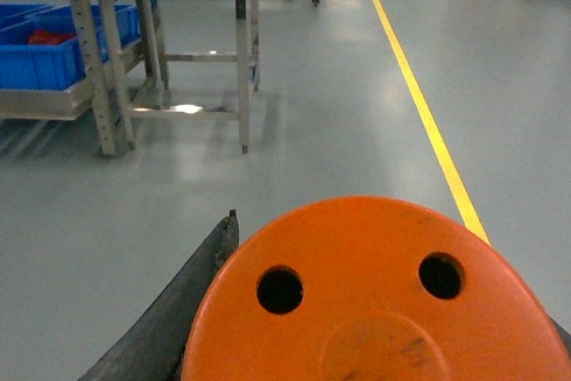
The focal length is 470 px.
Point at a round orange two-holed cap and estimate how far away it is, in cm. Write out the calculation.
Pixel: (380, 304)
Edge pixels: (205, 295), (535, 295)
Span in pixels = 535 - 205 = 330 px
Actual span ≈ 5.2 cm
Depth = focal length · actual span / span in pixels = 470 · 5.2 / 330 = 7.4 cm
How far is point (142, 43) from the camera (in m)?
2.32
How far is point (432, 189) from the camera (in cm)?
175.6
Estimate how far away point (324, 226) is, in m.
0.07
